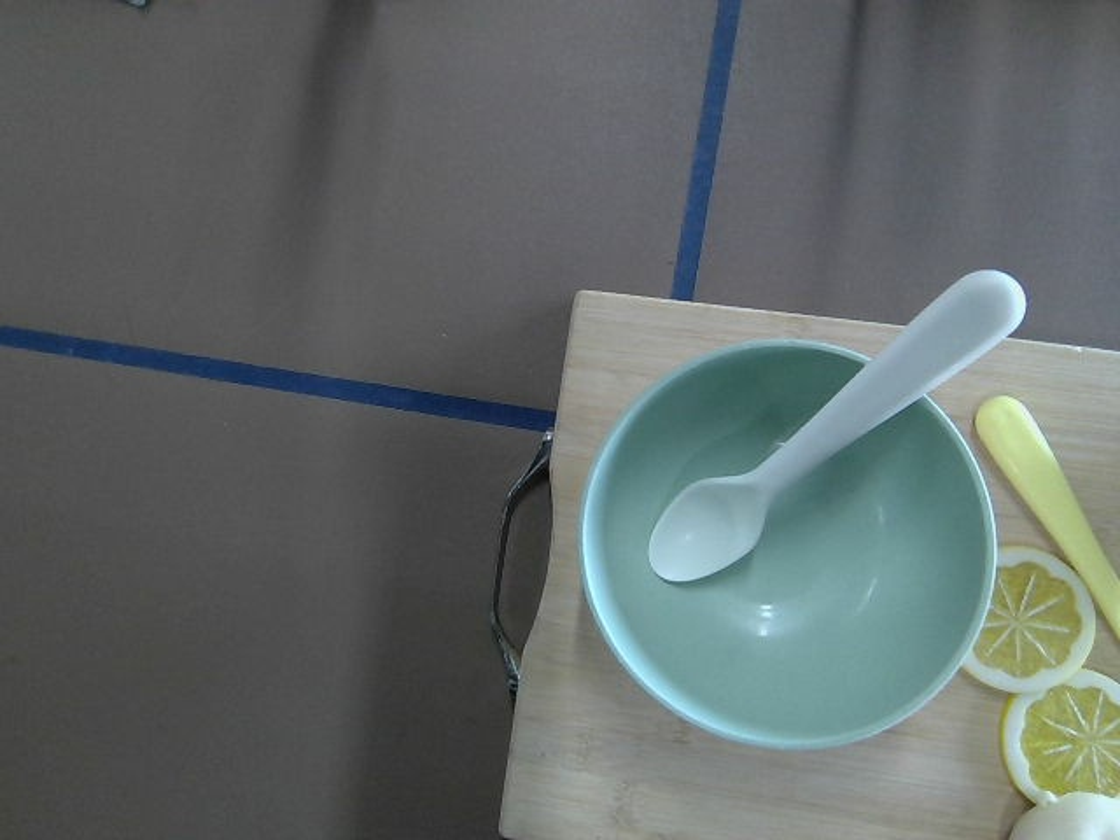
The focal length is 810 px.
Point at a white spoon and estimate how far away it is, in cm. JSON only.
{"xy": [709, 525], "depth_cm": 31.1}
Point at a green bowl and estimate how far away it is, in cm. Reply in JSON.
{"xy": [818, 639], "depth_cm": 30.4}
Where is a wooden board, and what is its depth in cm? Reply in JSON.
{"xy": [604, 765], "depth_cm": 34.3}
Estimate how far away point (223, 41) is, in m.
0.396
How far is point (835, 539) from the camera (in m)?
0.313
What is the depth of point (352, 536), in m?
0.374
